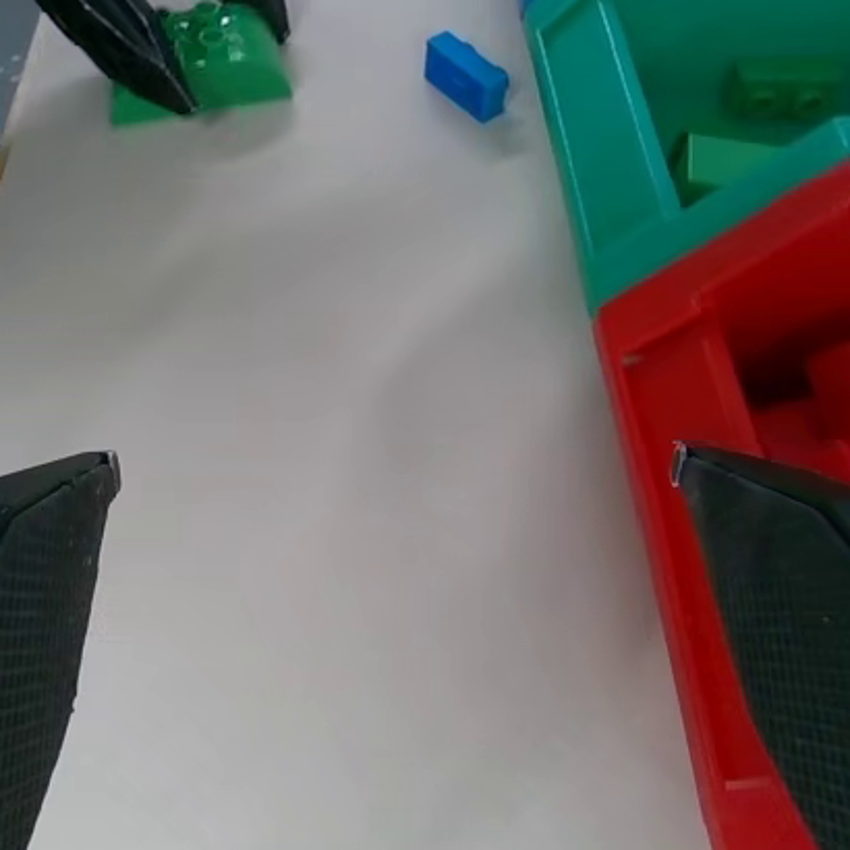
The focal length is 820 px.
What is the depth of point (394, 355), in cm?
23.0
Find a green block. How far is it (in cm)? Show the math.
Position in the image: (795, 88)
Opposite edges: (726, 89), (838, 89)
Size in the image = 838 - 726 = 112 px
True size ≈ 3.5 cm
Depth = focal length * true size / size in the image = 820 * 3.5 / 112 = 25.6 cm
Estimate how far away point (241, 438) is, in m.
0.217
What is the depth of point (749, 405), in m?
0.189
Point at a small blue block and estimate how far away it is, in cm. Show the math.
Position in the image: (459, 69)
Opposite edges: (427, 46), (503, 104)
Size in the image = sqrt((503 - 427)^2 + (104 - 46)^2) = 96 px
True size ≈ 3.3 cm
Depth = focal length * true size / size in the image = 820 * 3.3 / 96 = 28.2 cm
